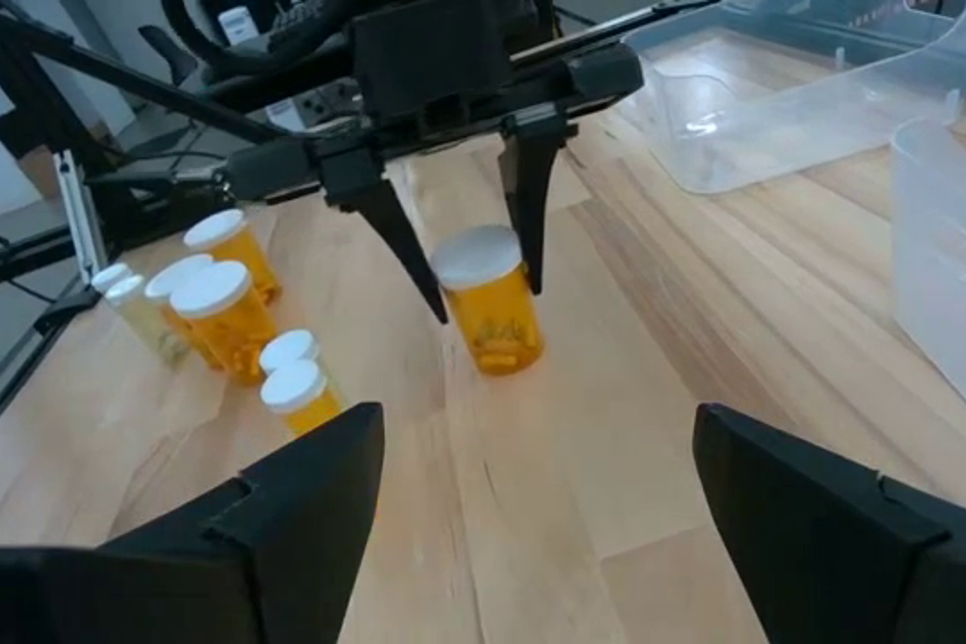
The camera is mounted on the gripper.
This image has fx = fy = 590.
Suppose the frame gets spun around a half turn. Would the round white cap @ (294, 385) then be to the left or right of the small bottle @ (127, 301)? Left.
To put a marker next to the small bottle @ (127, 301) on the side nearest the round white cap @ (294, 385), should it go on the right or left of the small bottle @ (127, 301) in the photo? Right.
